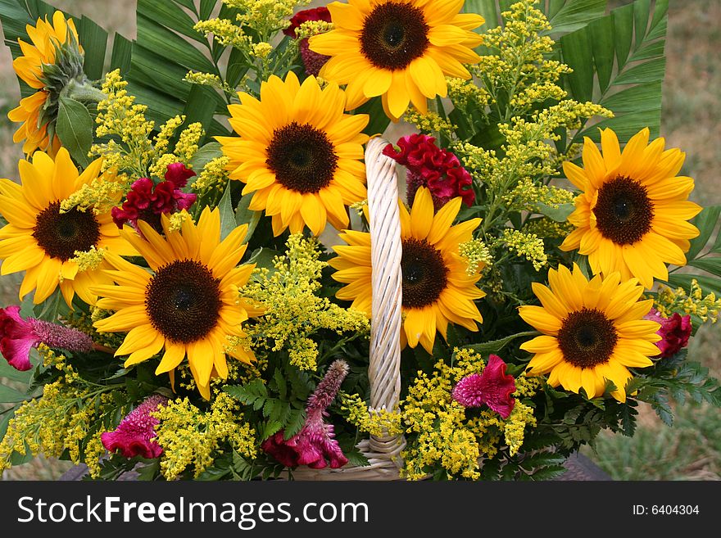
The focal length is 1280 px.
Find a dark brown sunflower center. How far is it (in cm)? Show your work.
Location: (183, 300)
Endpoints: (183, 259), (183, 342)
Size in pixels = 342 - 259 = 83 px
Physical size: about 6.4 cm
Distance from the camera = focal length * physical size / size in pixels = 1280 * 6.4 / 83 = 98.7 cm
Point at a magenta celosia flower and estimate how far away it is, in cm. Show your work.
Location: (313, 429)
Endpoints: (296, 466), (344, 361)
Size in pixels = sqrt((344 - 296)^2 + (466 - 361)^2) = 115 px
Physical size: about 8.9 cm
Distance from the camera = focal length * physical size / size in pixels = 1280 * 8.9 / 115 = 99.1 cm
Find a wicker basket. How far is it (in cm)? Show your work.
Location: (379, 324)
Endpoints: (369, 479), (387, 142)
Size in pixels = sqrt((387 - 369)^2 + (479 - 142)^2) = 337 px
Physical size: about 25.3 cm
Distance from the camera = focal length * physical size / size in pixels = 1280 * 25.3 / 337 = 96.1 cm
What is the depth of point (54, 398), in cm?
102.3
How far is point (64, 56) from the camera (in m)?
1.069
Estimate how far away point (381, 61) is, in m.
1.034
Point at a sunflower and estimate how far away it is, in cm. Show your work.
Location: (180, 297)
Endpoints: (172, 377), (188, 217)
Size in pixels = sqrt((188 - 172)^2 + (377 - 217)^2) = 161 px
Physical size: about 12.4 cm
Distance from the camera = focal length * physical size / size in pixels = 1280 * 12.4 / 161 = 98.6 cm
